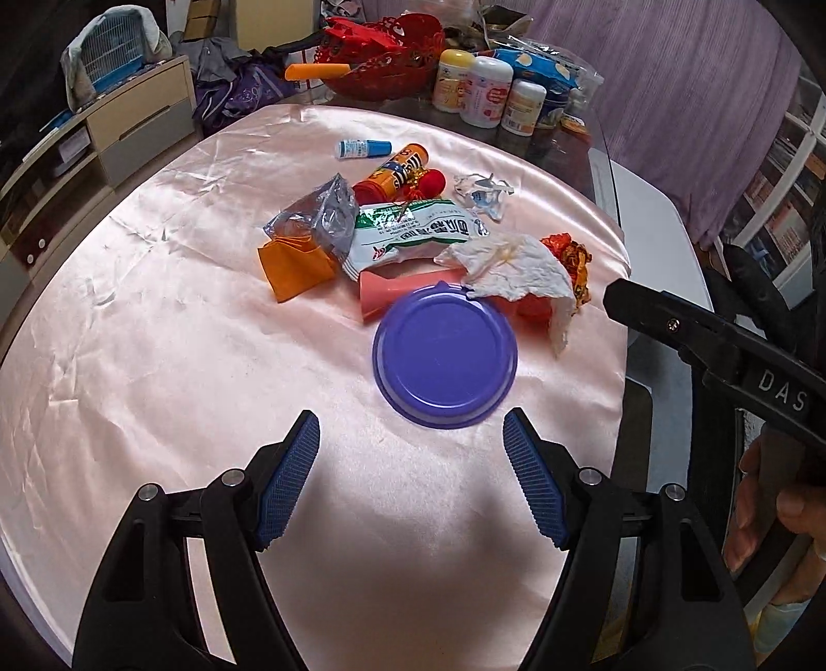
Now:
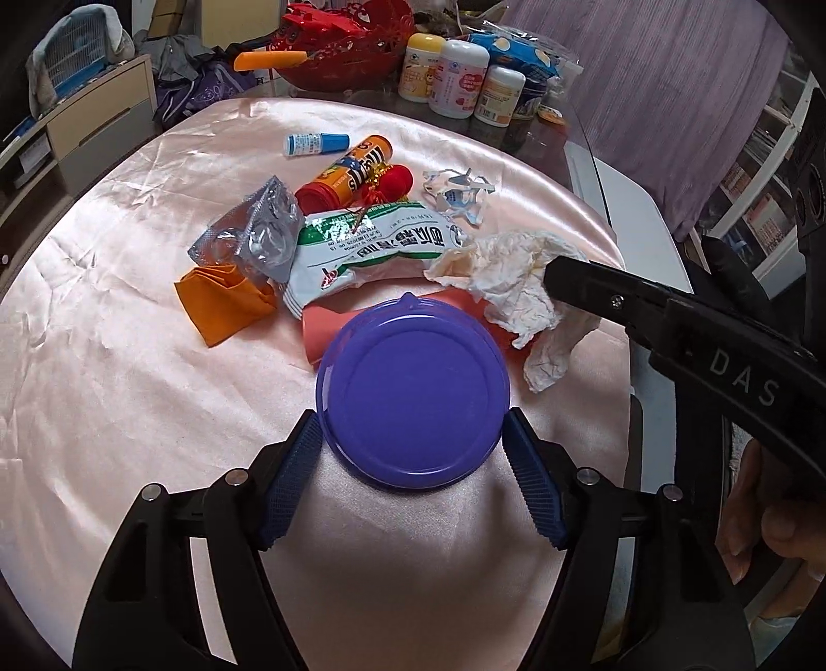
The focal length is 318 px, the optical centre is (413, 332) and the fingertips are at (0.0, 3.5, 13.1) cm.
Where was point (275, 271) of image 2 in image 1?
[340, 243]
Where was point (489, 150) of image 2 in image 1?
[510, 158]
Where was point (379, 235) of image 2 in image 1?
[418, 224]
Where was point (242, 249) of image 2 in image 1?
[317, 224]
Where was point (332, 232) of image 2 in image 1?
[380, 219]
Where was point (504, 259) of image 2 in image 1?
[520, 253]
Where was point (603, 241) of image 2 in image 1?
[610, 239]
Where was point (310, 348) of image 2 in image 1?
[364, 304]
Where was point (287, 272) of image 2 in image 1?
[348, 246]
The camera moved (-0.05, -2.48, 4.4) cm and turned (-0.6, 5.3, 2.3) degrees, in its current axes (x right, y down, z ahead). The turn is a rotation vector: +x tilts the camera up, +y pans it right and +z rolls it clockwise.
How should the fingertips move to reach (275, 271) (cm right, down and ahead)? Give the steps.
Same point in image 1: (340, 243)
Lens distortion: too large to triangulate
Estimated depth ≈ 13.0 cm
Right of the camera ≈ -6.1 cm
Down from the camera ≈ -2.7 cm
Offset = (right, down, depth) - fingertips = (-6.1, -2.7, 13.0) - (0.0, 3.5, 13.1) = (-6.1, -6.2, -0.1) cm
If I closed now, would that point be between the fingertips? no
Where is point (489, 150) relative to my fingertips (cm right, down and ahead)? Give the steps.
Same point in image 1: (510, 158)
Lens distortion: too large to triangulate
Estimated depth ≈ 24.4 cm
Right of the camera ≈ 6.7 cm
Down from the camera ≈ -16.2 cm
Offset = (right, down, depth) - fingertips = (6.7, -16.2, 24.4) - (0.0, 3.5, 13.1) = (6.7, -19.7, 11.3) cm
If I closed now, would that point be between the fingertips? no
